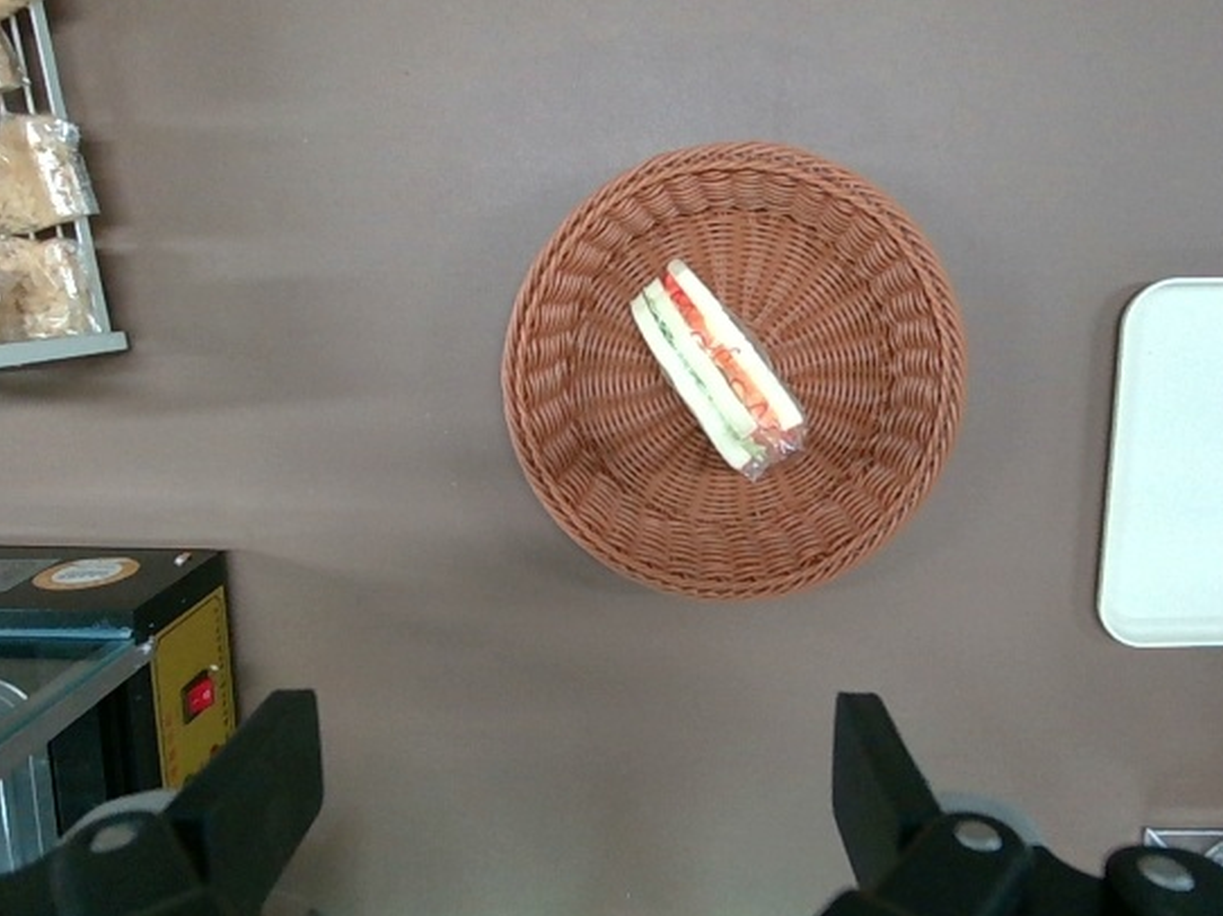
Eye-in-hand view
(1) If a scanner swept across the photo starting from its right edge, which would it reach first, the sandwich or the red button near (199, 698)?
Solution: the sandwich
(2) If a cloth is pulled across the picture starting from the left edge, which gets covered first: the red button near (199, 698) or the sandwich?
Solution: the red button
